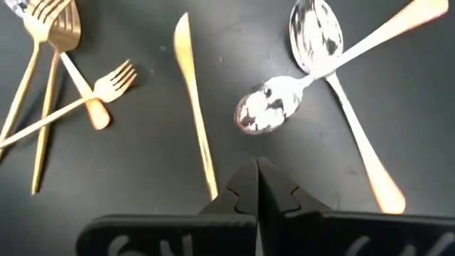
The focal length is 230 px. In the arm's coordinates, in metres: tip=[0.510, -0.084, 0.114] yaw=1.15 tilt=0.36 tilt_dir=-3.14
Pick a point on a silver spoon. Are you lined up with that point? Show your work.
Silver spoon: at (315, 30)
Going straight down, the gripper lands at: (259, 144)
Gap right in the picture ≈ 0.044 m
Gap up in the picture ≈ 0.093 m
Picture right, in the arm's axes = (cos(yaw), sin(yaw)) = (cos(1.15), sin(1.15)) = (0.408, 0.913)
Picture up, in the arm's axes = (-sin(yaw), cos(yaw)) = (-0.913, 0.408)
Move = gap right × picture right + gap up × picture up = 0.044 × (0.408, 0.913) + 0.093 × (-0.913, 0.408) = (-0.067, 0.078) m
New position = tip + move = (0.510, -0.084) + (-0.067, 0.078) = (0.443, -0.006) m
Length of the move = √((-0.067)² + 0.078²) = 0.103 m
Lined up (within 0.02 m)? 0.103 ≥ 0.02, so no
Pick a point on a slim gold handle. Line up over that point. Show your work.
Slim gold handle: at (16, 105)
Going straight down, the gripper lands at: (259, 144)
Gap right in the picture ≈ -0.254 m
Gap up in the picture ≈ 0.040 m
Picture right, in the arm's axes = (cos(yaw), sin(yaw)) = (cos(1.15), sin(1.15)) = (0.408, 0.913)
Picture up, in the arm's axes = (-sin(yaw), cos(yaw)) = (-0.913, 0.408)
Move = gap right × picture right + gap up × picture up = -0.254 × (0.408, 0.913) + 0.040 × (-0.913, 0.408) = (-0.140, -0.216) m
New position = tip + move = (0.510, -0.084) + (-0.140, -0.216) = (0.370, -0.300) m
Length of the move = √((-0.140)² + (-0.216)²) = 0.257 m
Already lined up (within 0.02 m)? 0.257 ≥ 0.02, so no
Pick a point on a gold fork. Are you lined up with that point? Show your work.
Gold fork: at (112, 84)
Going straight down, the gripper lands at: (259, 144)
Gap right in the picture ≈ -0.144 m
Gap up in the picture ≈ 0.058 m
Picture right, in the arm's axes = (cos(yaw), sin(yaw)) = (cos(1.15), sin(1.15)) = (0.408, 0.913)
Picture up, in the arm's axes = (-sin(yaw), cos(yaw)) = (-0.913, 0.408)
Move = gap right × picture right + gap up × picture up = -0.144 × (0.408, 0.913) + 0.058 × (-0.913, 0.408) = (-0.112, -0.108) m
New position = tip + move = (0.510, -0.084) + (-0.112, -0.108) = (0.398, -0.192) m
Length of the move = √((-0.112)² + (-0.108)²) = 0.156 m
Lined up (within 0.02 m)? 0.156 ≥ 0.02, so no
